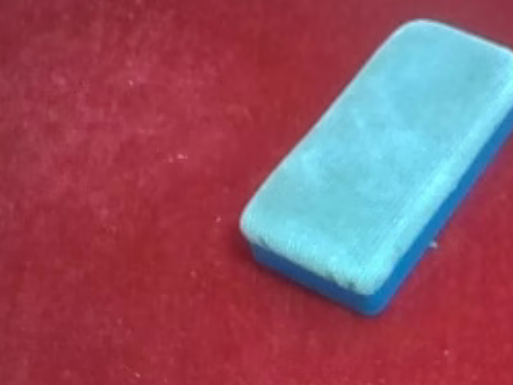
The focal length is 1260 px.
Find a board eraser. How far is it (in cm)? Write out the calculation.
Pixel: (347, 213)
Opposite edges: (326, 113), (456, 207)
Apparent size = √((456 − 326)² + (207 − 113)²) = 160 px
Physical size ≈ 5.7 cm
Distance = focal length × physical size ÷ apparent size = 1260 × 5.7 ÷ 160 = 44.9 cm
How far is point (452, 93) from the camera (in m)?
0.448
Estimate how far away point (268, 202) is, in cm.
42.6
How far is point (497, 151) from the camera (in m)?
0.468
